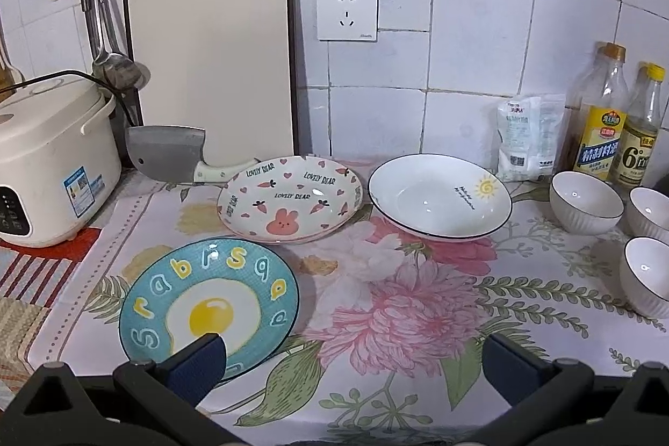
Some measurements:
**Question:** camera-relative depth of the pink rabbit plate at 289,204 versus the floral cloth at 345,395: farther or closer?
1. closer
2. farther
**Answer:** 2.

**Question:** If the upright cutting board at 210,52 stays put, does the floral cloth at 345,395 need a nudge closer to the camera or farther from the camera to meet it?
1. closer
2. farther
**Answer:** 2.

**Question:** Toward the white sun plate at 439,196, does the blue egg plate at 208,307 need to move up or down in the image?
1. down
2. up
**Answer:** 2.

**Question:** As the camera sees it, how much left or right, up or down, and forward or back does the rice cooker at 41,164 need to travel to get to the floral cloth at 345,395?
1. right by 42.0 centimeters, then up by 25.3 centimeters, then back by 6.3 centimeters
2. left by 42.0 centimeters, then up by 25.3 centimeters, then back by 6.3 centimeters
3. right by 42.0 centimeters, then down by 25.3 centimeters, then back by 6.3 centimeters
4. left by 42.0 centimeters, then down by 25.3 centimeters, then back by 6.3 centimeters
**Answer:** 3.

**Question:** depth relative to the camera, the floral cloth at 345,395 vs the white sun plate at 439,196: farther or closer?
1. farther
2. closer
**Answer:** 2.

